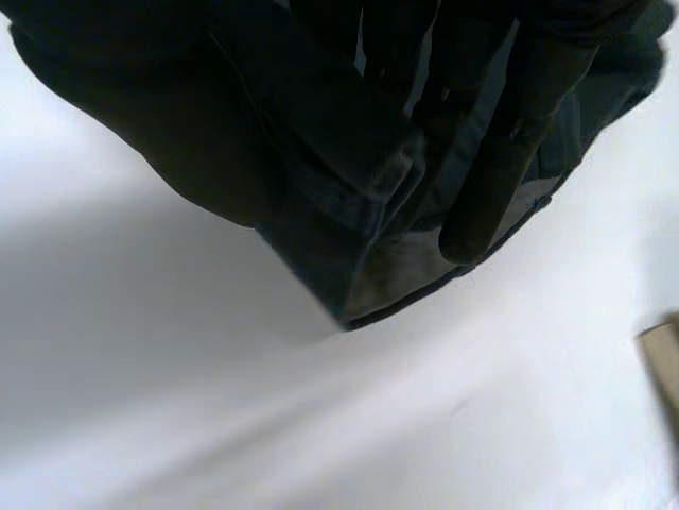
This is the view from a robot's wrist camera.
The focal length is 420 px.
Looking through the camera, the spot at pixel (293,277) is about 21.0 centimetres away.
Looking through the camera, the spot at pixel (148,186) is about 19.0 centimetres away.
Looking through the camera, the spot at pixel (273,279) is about 20.6 centimetres away.
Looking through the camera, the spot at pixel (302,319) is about 20.9 centimetres away.
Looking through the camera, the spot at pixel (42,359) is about 16.2 centimetres away.
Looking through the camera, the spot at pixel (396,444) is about 21.6 centimetres away.
